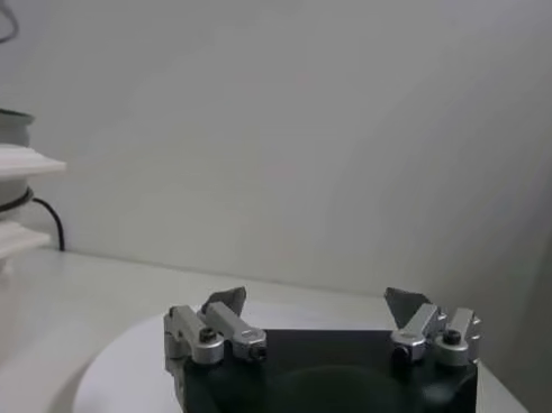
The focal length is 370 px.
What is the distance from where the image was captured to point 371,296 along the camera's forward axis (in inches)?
24.95

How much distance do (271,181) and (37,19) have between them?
0.424 m

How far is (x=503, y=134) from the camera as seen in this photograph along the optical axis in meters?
0.578

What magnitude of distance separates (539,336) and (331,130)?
54.5 centimetres

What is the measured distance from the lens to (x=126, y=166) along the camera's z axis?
1.969 ft

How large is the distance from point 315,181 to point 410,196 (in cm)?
16.3

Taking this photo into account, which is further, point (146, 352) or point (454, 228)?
point (454, 228)

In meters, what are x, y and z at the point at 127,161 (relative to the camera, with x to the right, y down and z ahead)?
(-0.234, -0.072, 0.599)

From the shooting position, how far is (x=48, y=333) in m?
0.398

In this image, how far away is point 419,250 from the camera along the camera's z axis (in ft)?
2.028

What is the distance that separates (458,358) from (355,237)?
0.478 m

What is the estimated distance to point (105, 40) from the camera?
1.867 ft

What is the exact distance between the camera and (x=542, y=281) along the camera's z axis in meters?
0.628

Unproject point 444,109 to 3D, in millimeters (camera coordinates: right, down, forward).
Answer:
(270, -156, 572)

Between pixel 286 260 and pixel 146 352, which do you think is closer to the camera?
pixel 146 352

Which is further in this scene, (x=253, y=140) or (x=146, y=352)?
(x=253, y=140)

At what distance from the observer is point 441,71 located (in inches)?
22.04

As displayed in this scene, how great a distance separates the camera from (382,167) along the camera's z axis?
591 mm

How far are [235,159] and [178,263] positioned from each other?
7.81 inches

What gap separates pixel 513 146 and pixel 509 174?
0.047 meters

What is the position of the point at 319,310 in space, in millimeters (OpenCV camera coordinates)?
(67, 156, 550)
